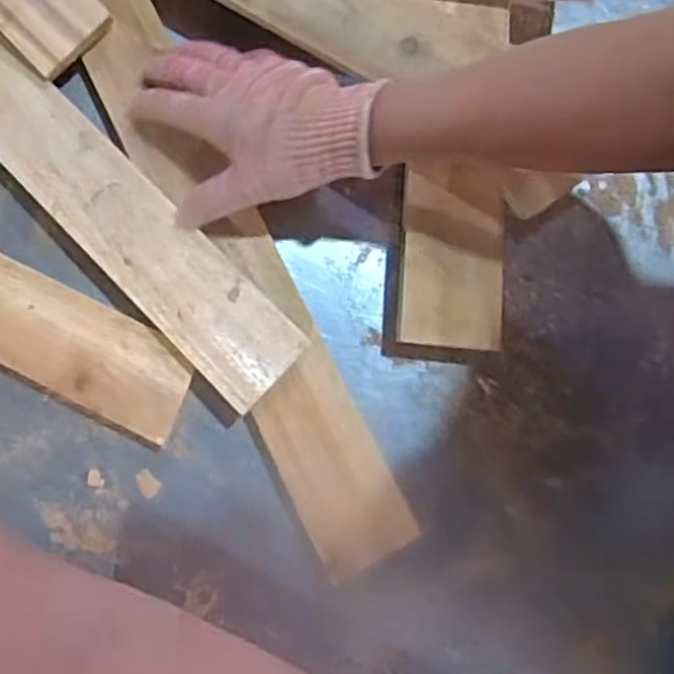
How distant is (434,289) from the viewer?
54.4cm

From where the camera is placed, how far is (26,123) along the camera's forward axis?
0.502 meters

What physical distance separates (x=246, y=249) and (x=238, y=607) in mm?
243

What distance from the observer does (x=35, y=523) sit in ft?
1.735

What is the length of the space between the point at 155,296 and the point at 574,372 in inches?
12.17

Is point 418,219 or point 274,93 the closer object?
point 274,93

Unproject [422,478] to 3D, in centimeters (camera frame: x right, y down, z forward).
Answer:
(5.4, 9.3, 56.6)

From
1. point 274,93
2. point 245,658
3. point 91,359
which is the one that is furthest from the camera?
point 91,359

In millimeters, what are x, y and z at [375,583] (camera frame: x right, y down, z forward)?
(21, 163, 565)

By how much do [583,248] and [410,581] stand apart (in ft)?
0.889

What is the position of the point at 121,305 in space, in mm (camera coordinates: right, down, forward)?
(-156, -23, 526)

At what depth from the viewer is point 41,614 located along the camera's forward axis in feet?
0.742

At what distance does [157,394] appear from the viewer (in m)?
0.522

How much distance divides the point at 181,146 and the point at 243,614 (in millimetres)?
326

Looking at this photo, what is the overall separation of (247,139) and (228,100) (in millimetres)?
32

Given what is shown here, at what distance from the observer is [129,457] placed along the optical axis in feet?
1.758

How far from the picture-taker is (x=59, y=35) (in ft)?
1.632

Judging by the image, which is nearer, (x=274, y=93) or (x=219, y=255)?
(x=274, y=93)

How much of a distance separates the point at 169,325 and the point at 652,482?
35.1cm

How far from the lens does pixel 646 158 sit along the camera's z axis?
1.398ft

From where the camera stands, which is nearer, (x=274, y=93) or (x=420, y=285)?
(x=274, y=93)

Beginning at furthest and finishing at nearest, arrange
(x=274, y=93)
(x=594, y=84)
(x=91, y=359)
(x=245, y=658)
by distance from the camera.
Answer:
(x=91, y=359), (x=274, y=93), (x=594, y=84), (x=245, y=658)

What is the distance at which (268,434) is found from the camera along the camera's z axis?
20.98 inches
